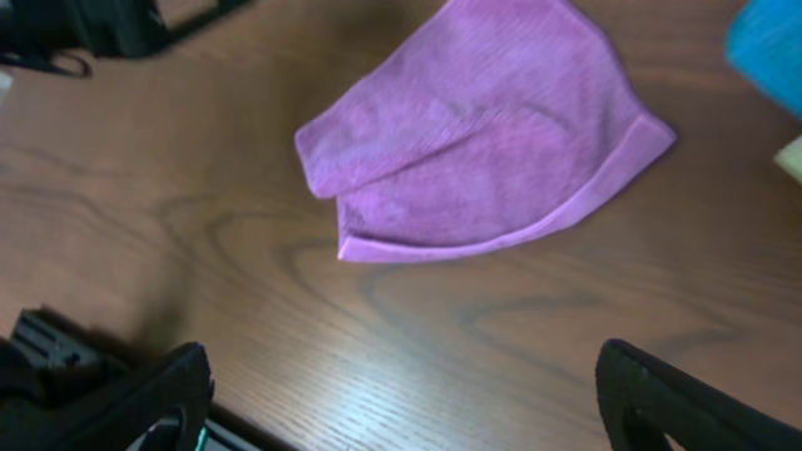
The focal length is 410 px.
how much do we shift the wrist sideways to center the fingers on the cloth at (480,143)
[cm]
=> The left/right gap between the gripper fingers and the cloth at (480,143) measures 7.4cm to the right.
So how far away from us is the cloth at (480,143) in this picture, in cm?
=> The cloth at (480,143) lies at roughly 37.1cm from the camera.
